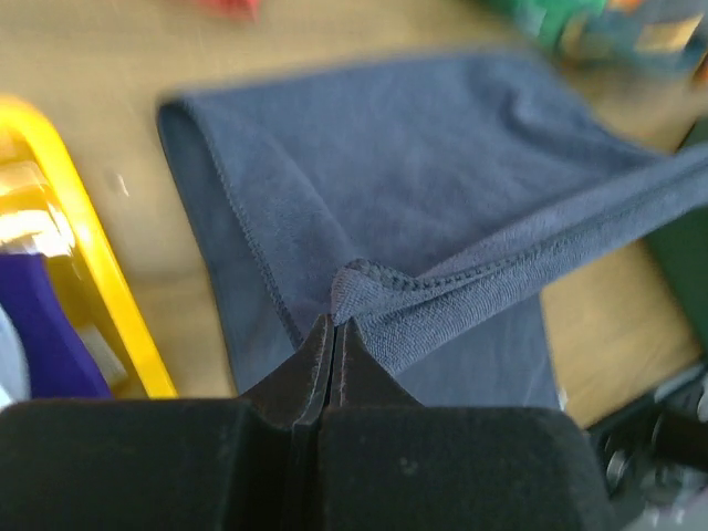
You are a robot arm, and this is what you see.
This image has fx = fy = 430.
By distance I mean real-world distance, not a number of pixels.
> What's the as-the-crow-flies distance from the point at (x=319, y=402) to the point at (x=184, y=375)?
Around 21.7 cm
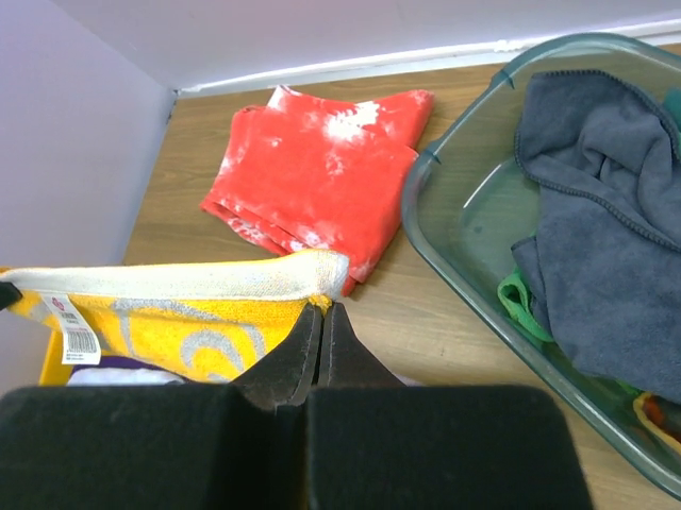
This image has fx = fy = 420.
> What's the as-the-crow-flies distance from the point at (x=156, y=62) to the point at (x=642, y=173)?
Around 74.8 cm
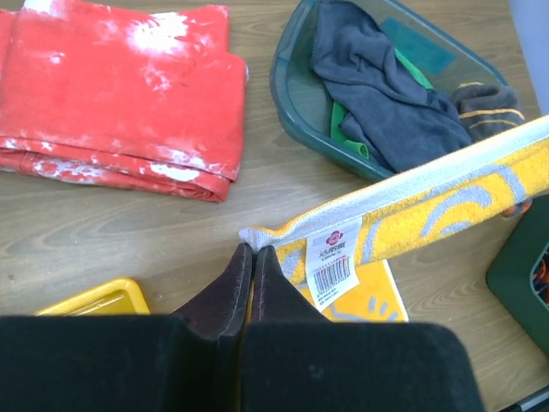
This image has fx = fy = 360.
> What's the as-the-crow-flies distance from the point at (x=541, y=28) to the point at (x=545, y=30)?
Around 1.0 cm
